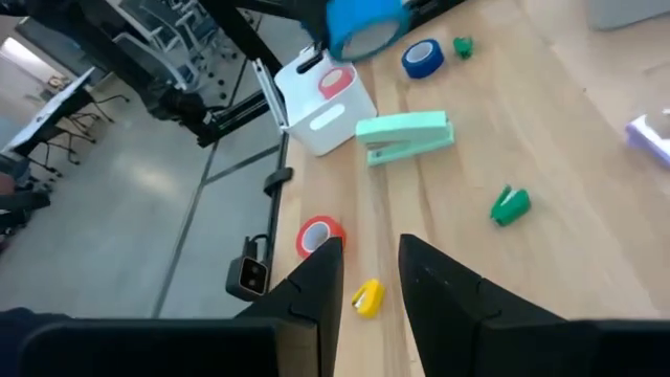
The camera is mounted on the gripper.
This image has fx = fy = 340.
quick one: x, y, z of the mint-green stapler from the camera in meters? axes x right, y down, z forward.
0.088, -0.065, 0.419
